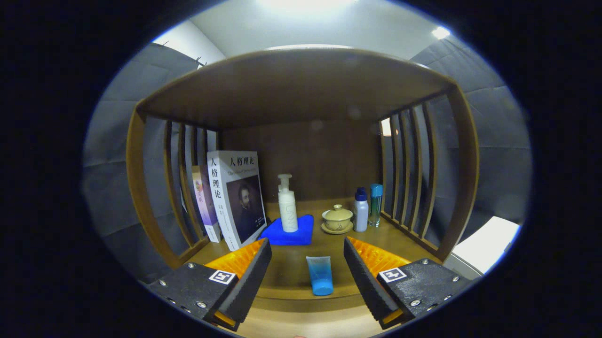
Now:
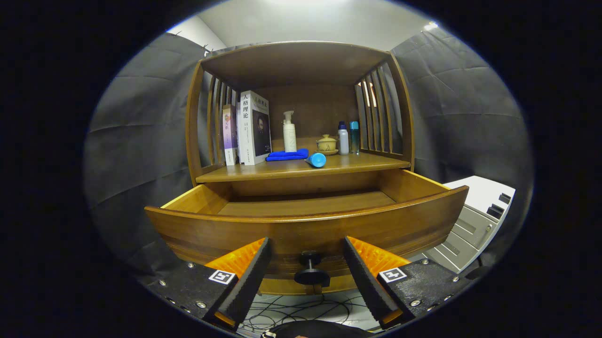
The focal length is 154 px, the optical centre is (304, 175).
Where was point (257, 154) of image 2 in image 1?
[243, 239]
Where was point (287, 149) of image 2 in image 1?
[284, 226]
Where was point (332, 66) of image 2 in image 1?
[353, 98]
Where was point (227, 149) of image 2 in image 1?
[207, 225]
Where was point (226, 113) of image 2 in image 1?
[197, 179]
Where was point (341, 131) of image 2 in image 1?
[360, 204]
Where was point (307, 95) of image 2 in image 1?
[313, 138]
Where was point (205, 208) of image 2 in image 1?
hidden
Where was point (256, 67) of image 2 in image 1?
[226, 105]
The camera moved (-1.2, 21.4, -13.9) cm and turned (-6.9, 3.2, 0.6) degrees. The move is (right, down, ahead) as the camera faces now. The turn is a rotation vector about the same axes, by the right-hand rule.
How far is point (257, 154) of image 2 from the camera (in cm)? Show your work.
Match in image 1: (243, 239)
Lens distortion: too large to triangulate
Estimated depth: about 45.7 cm
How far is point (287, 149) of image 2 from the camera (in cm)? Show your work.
Match in image 1: (284, 226)
Lens distortion: too large to triangulate
Estimated depth: about 54.1 cm
